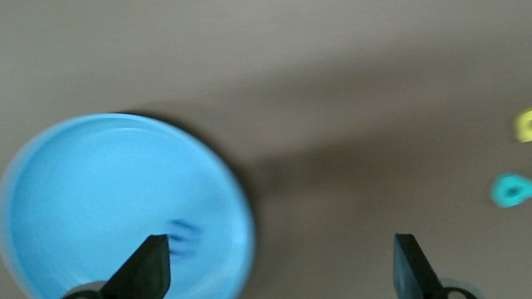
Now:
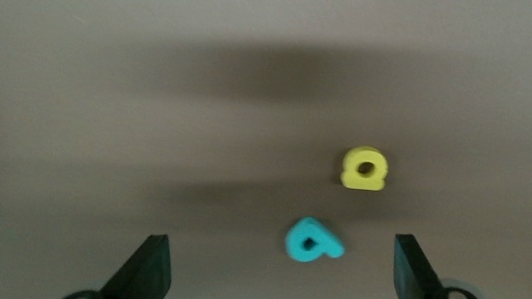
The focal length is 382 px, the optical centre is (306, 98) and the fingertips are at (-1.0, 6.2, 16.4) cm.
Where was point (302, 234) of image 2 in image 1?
[503, 186]
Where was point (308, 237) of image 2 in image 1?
[509, 187]
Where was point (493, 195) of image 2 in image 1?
out of view
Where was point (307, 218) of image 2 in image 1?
[503, 174]
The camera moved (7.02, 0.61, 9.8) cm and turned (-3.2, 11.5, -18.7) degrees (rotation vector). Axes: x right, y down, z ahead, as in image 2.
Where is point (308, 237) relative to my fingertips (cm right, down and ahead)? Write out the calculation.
Match in image 1: (509, 187)
Lens distortion: small
Corrected for the turn = (509, 187) rotated by (3.2, -11.5, 18.7) degrees = (387, 203)
Shift in x = 387 - 308 = 79 px
Pixels from centre = 387 - 306 = 81 px
Depth = (focal length · move right - pixels from centre · move ahead) / shift = (382 · 7.02 - 81 · 9.8) / 79 = (2681.64 - 793.8) / 79 = 1887.84 / 79 = 23.9 cm
Right of the camera = (x - centre x) · depth / focal length = (308 - 306) · 23.9 / 382 = 0.1 cm
Down from the camera = (y - centre y) · depth / focal length = (237 - 98) · 23.9 / 382 = 8.7 cm
From the fingertips = (right, down, depth) - fingertips = (0.1, 8.7, 23.9) - (-1.0, 6.2, 16.4) = (1.1, 2.5, 7.5) cm
Between the fingers? no
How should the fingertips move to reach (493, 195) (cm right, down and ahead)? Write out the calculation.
Match in image 1: out of view, so can't triangulate
Depth ≈ 24.4 cm
Right of the camera = (x - centre x) · depth / focal length = (493 - 306) · 24.4 / 382 = 11.9 cm
Down from the camera = (y - centre y) · depth / focal length = (195 - 98) · 24.4 / 382 = 6.2 cm
From the fingertips = (right, down, depth) - fingertips = (11.9, 6.2, 24.4) - (-1.0, 6.2, 16.4) = (12.9, 0.0, 8.0) cm
Between the fingers? no
